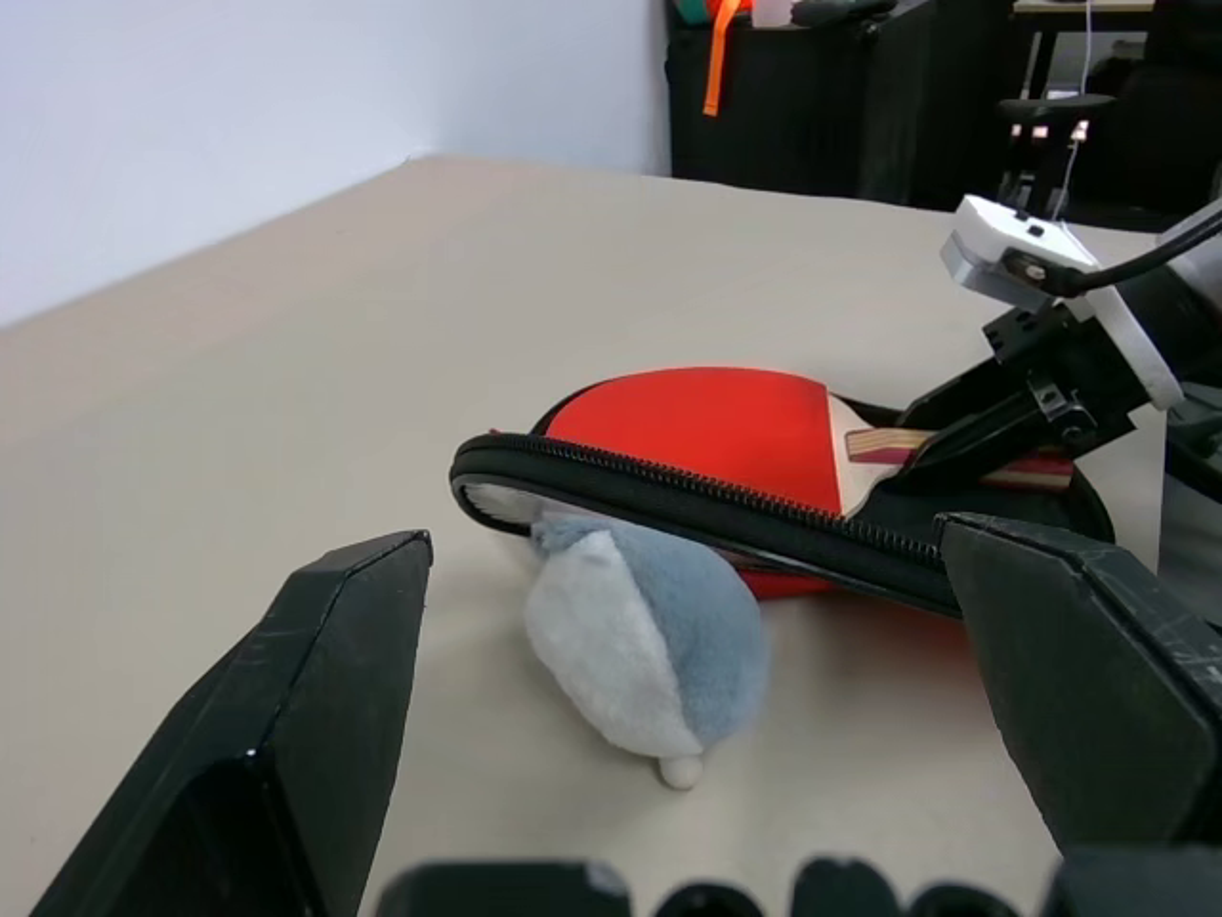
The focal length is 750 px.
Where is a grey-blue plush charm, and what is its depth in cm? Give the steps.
Location: (642, 621)
Opposite edges: (533, 532), (747, 722)
Apparent size = √((747 − 533)² + (722 − 532)²) = 286 px
Actual size ≈ 8.8 cm
Depth = focal length × actual size ÷ apparent size = 750 × 8.8 ÷ 286 = 23.1 cm
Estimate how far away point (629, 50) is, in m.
1.08
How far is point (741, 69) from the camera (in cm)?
105.1
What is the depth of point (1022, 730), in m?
0.08
